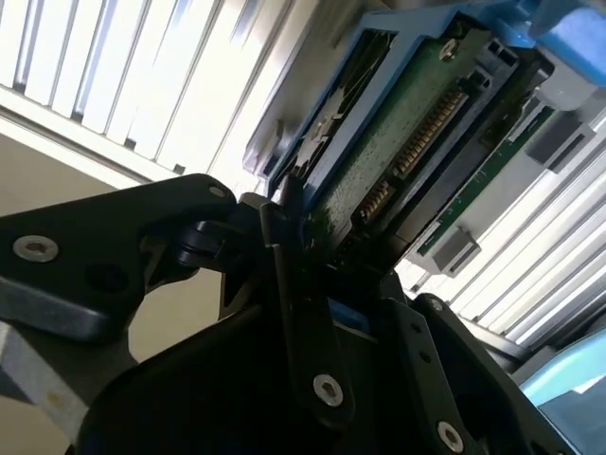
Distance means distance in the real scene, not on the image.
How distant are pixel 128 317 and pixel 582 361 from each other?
1.385 feet

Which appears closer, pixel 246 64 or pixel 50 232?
pixel 50 232

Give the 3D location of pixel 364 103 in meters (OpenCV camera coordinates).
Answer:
(0.021, -0.041, 0.127)

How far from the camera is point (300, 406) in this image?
0.061 metres

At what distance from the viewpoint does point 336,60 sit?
0.243 m

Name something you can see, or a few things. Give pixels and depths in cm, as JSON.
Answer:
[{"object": "green circuit board", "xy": [398, 142], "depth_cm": 10.1}]

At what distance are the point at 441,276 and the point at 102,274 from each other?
32.7 centimetres

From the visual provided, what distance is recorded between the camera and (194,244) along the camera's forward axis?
4.07 inches

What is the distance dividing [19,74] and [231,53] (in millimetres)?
153

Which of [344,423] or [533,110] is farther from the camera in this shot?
[533,110]

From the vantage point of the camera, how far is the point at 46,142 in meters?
0.284

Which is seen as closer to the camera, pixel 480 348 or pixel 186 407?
pixel 186 407

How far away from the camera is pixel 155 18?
9.61 inches

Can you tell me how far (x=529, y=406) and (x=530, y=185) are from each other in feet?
0.841

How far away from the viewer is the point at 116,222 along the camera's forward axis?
0.270 ft

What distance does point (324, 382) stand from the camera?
6.8 centimetres

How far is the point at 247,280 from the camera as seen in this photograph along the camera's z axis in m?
0.104

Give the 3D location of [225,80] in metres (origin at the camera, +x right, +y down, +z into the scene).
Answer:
(-0.053, -0.102, 0.263)
